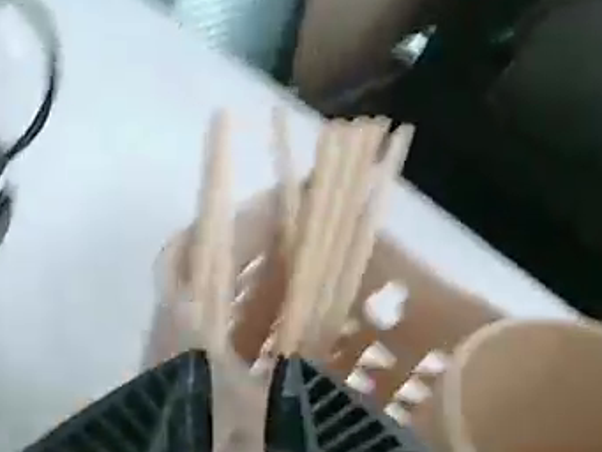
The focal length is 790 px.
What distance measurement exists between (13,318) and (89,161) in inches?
4.05

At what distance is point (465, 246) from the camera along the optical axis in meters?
0.464

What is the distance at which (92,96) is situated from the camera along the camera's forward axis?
43.0cm

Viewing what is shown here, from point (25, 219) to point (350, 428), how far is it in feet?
0.938

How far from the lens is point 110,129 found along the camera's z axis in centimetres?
41.8

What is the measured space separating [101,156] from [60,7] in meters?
0.122

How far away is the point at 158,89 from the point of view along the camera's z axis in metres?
0.453

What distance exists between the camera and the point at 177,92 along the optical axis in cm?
45.6

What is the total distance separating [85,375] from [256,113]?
20.4cm

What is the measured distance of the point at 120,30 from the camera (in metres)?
0.476

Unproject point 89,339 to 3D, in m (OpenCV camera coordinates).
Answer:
(-0.090, 0.048, 0.332)

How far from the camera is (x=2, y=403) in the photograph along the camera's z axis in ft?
0.984

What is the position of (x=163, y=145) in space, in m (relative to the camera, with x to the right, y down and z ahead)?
(-0.074, -0.043, 0.425)

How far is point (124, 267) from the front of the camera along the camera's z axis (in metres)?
0.364

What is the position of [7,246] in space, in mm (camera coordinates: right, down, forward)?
(-131, 9, 350)

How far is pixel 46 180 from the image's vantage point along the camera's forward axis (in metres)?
0.382
